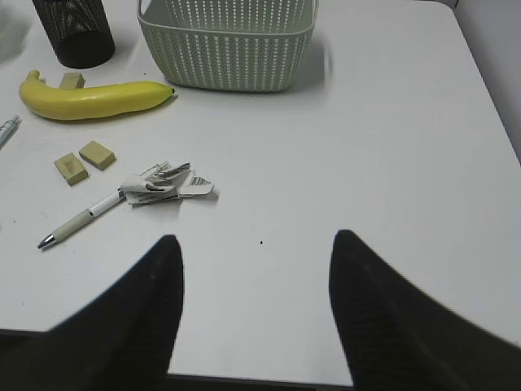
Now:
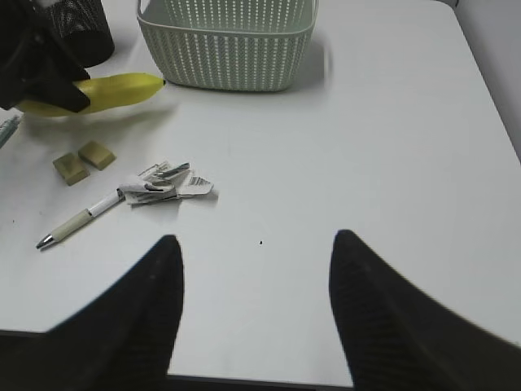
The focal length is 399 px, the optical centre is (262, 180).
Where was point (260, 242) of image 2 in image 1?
[261, 242]
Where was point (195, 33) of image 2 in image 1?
[196, 34]
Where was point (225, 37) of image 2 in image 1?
[226, 38]
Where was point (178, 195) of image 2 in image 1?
[179, 195]
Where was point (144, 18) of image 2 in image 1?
[145, 19]
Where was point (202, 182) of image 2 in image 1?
[202, 182]
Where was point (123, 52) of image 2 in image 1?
[124, 52]
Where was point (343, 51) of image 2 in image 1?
[344, 52]
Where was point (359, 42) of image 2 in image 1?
[359, 43]
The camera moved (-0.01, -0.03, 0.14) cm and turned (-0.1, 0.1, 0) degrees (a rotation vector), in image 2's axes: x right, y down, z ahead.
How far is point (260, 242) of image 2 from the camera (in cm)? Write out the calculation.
In image 1: (261, 242)
Lens distortion: small
Corrected for the turn = (261, 242) rotated by (0.1, -0.1, 0) degrees = (260, 241)
Disparity in y = 241 - 242 = -1 px, too small to triangulate
Estimated depth ~ 37.8 cm
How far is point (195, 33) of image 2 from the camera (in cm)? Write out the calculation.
In image 1: (196, 34)
Lens distortion: small
Corrected for the turn = (196, 34) rotated by (0.1, -0.1, 0) degrees = (195, 33)
Disparity in x = 195 - 195 = 0 px, too small to triangulate
Estimated depth ~ 43.6 cm
